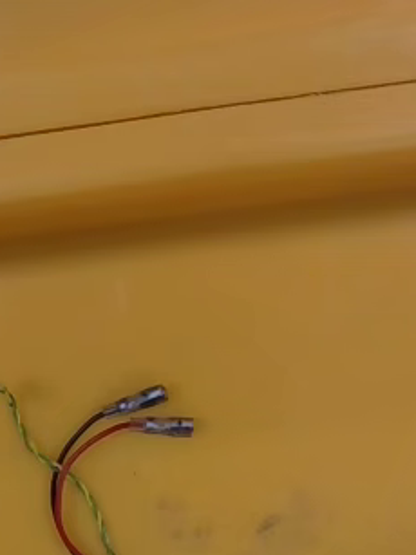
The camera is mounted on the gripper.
Measured from the camera, is the point at <35, 141> farther than the point at <138, 409>?
Answer: nope
depth of the point at <123, 125>
Use mm. Digits only.
Answer: 177
Going by depth from the camera, is the point at <24, 541> the nearer one relative to the point at <35, 176>?
Answer: nope
the depth at the point at <326, 286>? Use mm. Digits only.
Answer: 244
From the viewpoint of this shot, is the point at <342, 232> under 100 mm away?
Answer: nope
